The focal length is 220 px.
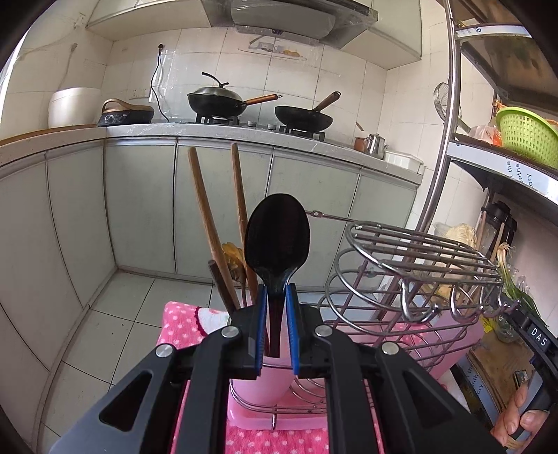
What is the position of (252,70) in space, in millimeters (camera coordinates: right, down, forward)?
(-155, -1061, 1070)

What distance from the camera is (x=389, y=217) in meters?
1.001

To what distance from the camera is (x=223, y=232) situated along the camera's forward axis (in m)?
0.941

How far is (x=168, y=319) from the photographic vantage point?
0.930ft

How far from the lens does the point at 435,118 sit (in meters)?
0.766

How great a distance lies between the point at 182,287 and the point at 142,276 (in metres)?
0.259

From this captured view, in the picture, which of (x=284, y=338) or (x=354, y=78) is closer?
(x=284, y=338)

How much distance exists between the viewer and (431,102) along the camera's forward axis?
2.509 ft

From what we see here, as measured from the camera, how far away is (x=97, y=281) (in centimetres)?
75.6

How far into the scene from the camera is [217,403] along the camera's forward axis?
45 millimetres

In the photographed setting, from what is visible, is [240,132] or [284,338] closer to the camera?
[284,338]

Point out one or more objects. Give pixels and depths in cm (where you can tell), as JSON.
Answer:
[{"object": "pink tray", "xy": [279, 419], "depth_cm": 16.8}, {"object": "metal dish rack", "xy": [412, 265]}, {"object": "pink cup", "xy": [258, 388], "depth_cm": 14.5}, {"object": "pink dotted towel", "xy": [181, 328], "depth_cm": 27.6}, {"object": "black spoon", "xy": [277, 241], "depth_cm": 12.3}]

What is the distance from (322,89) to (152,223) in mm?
1305

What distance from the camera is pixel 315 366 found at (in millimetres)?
66

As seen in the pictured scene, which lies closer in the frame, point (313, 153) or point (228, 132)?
point (228, 132)

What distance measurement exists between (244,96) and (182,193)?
797 millimetres

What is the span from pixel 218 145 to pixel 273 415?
0.842m

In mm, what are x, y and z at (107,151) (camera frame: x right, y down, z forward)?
(-764, -381, 685)
